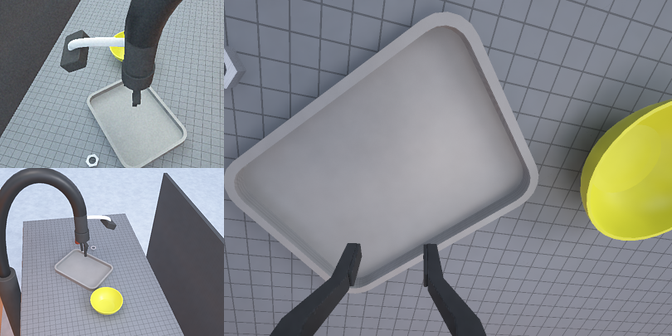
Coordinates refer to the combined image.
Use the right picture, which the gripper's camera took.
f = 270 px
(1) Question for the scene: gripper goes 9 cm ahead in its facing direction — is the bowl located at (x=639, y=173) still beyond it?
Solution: yes
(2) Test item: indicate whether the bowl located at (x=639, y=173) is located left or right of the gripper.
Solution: right
